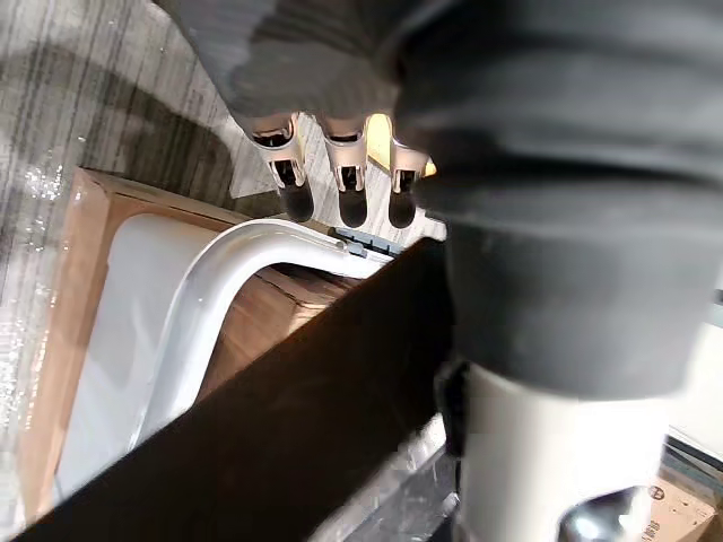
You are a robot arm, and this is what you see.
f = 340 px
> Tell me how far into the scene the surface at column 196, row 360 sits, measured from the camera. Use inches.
I'd estimate 8.3 inches.
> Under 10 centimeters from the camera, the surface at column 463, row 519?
Yes.
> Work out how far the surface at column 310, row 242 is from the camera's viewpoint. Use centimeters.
Maybe 24.4 centimeters.
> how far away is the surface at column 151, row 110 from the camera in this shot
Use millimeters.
Somewhere near 516 millimeters.
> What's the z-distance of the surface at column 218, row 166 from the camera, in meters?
Close to 0.618 meters.
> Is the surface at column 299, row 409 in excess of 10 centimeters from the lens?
No.
